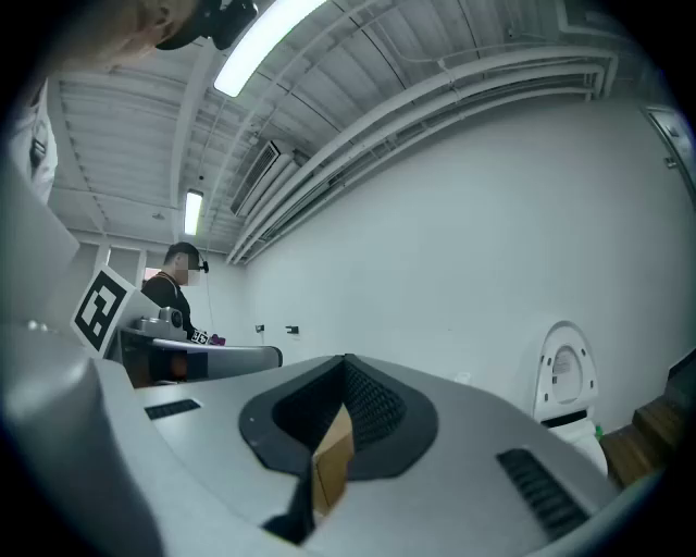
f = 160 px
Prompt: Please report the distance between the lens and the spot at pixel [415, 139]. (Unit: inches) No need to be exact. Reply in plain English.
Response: Along the camera's viewing axis, the spot at pixel [415, 139] is 41 inches out.

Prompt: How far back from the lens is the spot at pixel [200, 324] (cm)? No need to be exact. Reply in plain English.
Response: The range from the camera to the spot at pixel [200, 324] is 255 centimetres.

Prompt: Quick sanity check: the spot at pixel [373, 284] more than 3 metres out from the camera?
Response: No.

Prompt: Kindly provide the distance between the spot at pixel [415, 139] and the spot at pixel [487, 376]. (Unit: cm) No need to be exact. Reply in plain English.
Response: The segment joining the spot at pixel [415, 139] and the spot at pixel [487, 376] has a length of 178 centimetres.

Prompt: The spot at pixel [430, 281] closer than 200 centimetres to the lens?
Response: Yes.

